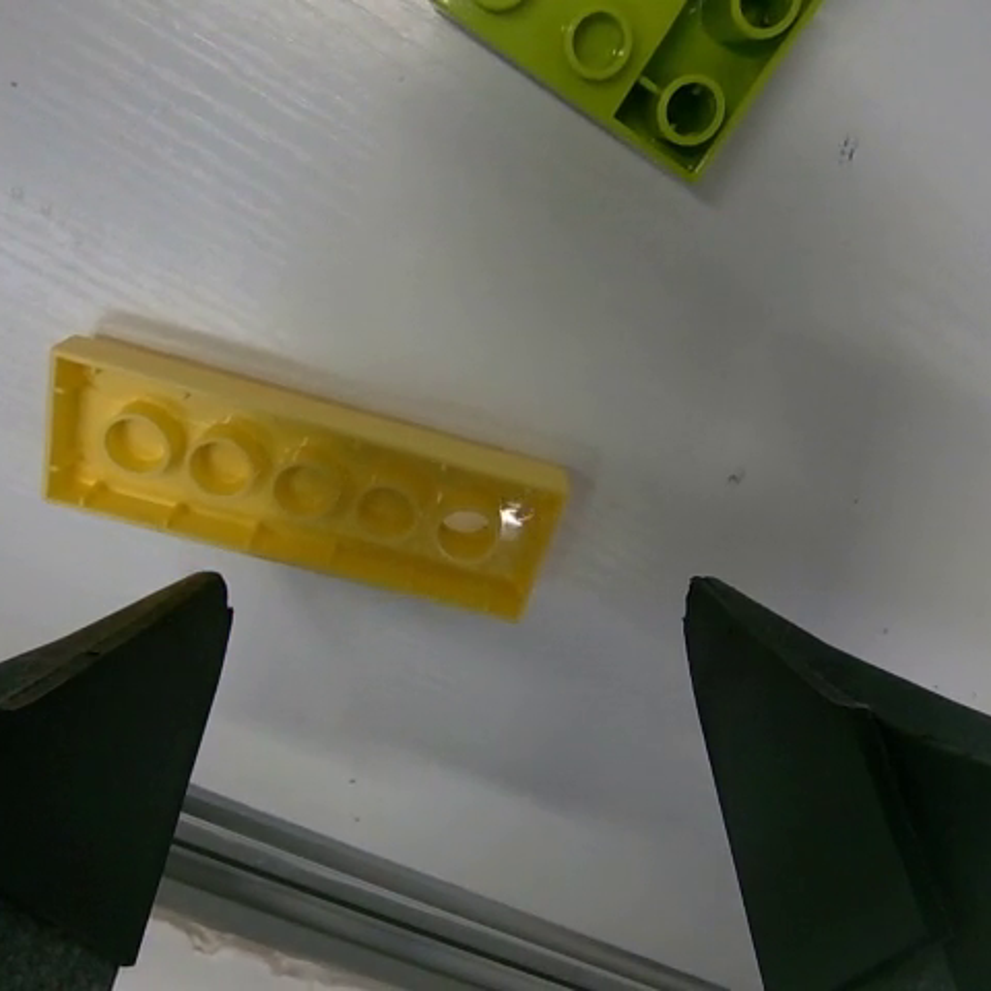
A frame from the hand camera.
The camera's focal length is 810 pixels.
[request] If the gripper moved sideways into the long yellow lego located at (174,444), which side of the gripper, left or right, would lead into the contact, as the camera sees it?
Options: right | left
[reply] left
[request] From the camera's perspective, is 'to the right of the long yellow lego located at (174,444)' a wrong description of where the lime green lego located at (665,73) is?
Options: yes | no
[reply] no
